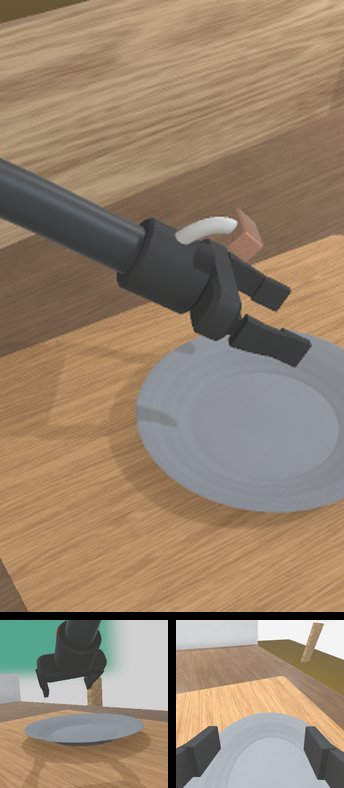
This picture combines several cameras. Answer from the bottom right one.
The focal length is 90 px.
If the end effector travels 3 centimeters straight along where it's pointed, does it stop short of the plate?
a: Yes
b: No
a
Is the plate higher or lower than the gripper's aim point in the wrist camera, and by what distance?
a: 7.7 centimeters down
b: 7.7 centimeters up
a
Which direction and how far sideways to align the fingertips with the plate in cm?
0.8 centimeters to the left
